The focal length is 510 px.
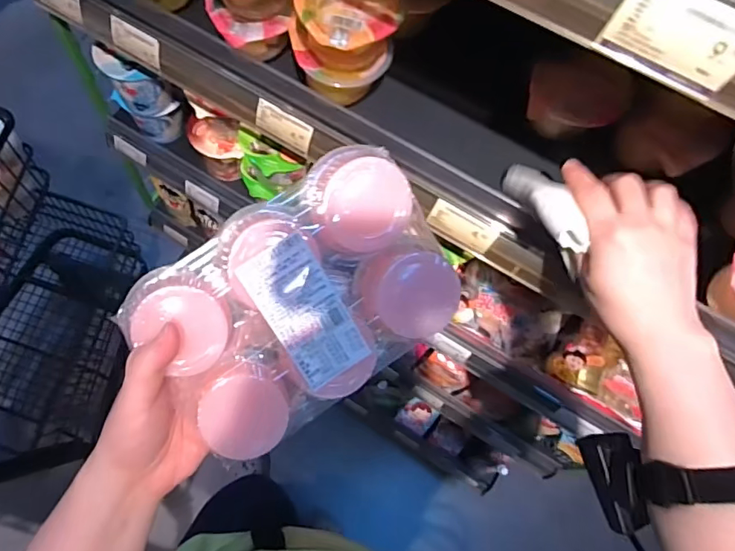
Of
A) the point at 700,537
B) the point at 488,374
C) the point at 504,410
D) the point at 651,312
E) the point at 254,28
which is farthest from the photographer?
the point at 504,410

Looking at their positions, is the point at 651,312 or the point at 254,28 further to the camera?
the point at 254,28

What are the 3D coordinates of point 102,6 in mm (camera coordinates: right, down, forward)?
(-295, -296, 541)

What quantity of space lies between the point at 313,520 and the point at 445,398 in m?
0.656

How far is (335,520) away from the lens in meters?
1.449

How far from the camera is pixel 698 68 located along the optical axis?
302 millimetres

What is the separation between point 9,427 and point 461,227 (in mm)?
1575

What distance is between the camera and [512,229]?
51.9cm

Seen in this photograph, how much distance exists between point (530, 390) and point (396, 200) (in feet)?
1.880

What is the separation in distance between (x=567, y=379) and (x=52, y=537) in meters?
0.677

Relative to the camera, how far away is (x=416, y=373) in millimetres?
1091

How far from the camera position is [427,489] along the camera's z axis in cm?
144.9

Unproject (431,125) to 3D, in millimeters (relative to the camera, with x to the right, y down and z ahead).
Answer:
(67, -169, 615)

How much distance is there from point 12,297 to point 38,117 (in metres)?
1.115

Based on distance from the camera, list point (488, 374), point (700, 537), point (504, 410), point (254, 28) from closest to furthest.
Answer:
point (700, 537), point (254, 28), point (488, 374), point (504, 410)

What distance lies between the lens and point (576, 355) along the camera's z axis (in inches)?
29.85

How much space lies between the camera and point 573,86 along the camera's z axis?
490mm

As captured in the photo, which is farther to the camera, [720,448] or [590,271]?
[590,271]

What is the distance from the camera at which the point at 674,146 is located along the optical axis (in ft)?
1.675

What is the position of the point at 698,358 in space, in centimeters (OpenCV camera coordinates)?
(22.0, 5.9, 38.6)

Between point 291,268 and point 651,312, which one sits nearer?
point 291,268

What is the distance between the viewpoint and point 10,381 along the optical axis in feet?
3.907

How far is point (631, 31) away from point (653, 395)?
0.240 metres
